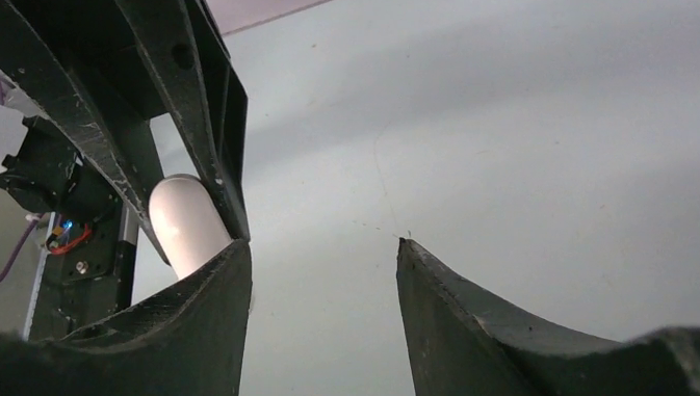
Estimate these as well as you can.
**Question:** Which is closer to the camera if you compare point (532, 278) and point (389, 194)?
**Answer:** point (532, 278)

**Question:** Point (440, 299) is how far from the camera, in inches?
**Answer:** 3.7

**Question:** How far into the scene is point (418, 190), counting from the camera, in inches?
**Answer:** 18.2

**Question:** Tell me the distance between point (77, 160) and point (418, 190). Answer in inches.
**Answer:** 15.4

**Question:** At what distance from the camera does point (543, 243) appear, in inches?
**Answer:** 16.1

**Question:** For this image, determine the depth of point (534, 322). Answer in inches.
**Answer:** 3.3

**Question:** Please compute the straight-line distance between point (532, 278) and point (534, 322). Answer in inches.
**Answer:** 13.5

